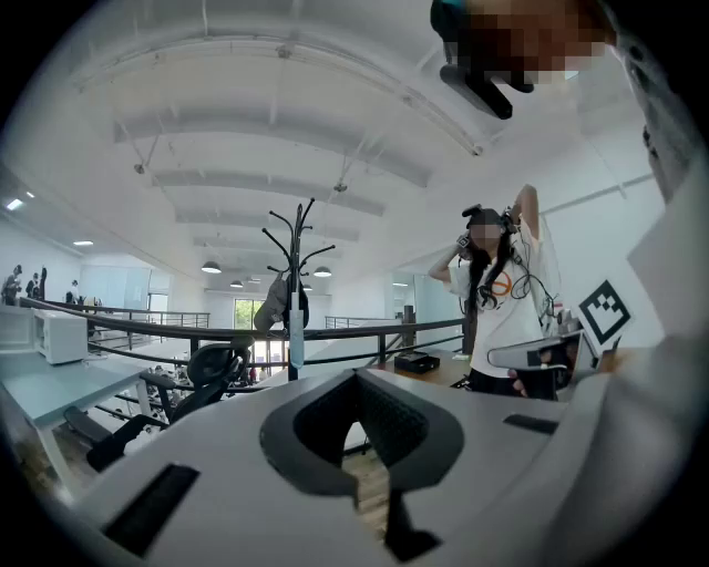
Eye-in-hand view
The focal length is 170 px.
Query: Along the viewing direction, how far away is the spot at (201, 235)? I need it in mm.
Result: 3945 mm
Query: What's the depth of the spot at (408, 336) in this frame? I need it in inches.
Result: 135.6 in
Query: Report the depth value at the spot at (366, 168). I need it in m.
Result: 2.633 m
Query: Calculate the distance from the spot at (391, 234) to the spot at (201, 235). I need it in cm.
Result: 558.7 cm
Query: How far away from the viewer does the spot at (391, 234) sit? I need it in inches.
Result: 152.2 in
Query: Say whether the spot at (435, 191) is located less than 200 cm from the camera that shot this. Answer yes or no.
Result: no
